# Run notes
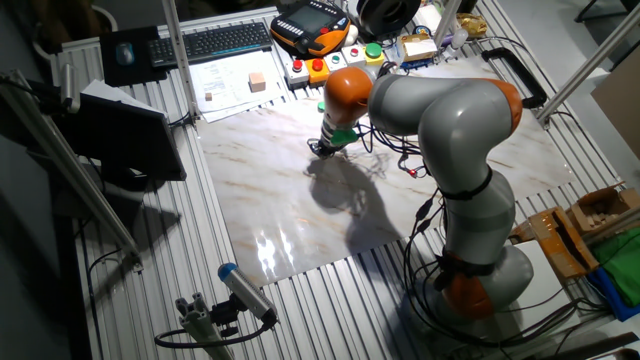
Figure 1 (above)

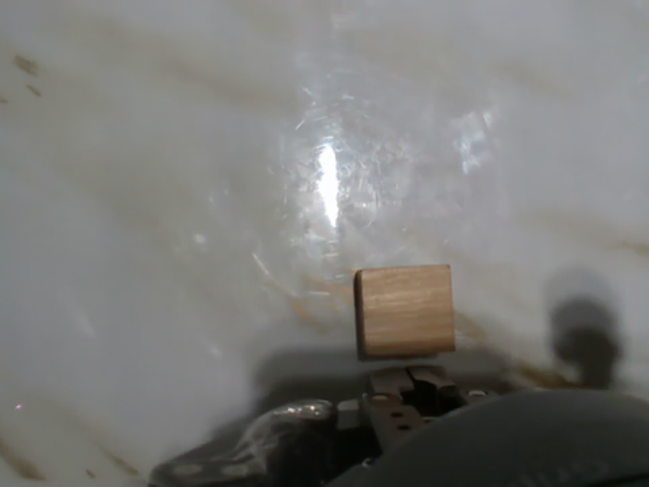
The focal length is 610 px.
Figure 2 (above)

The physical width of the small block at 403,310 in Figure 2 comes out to 33 mm.
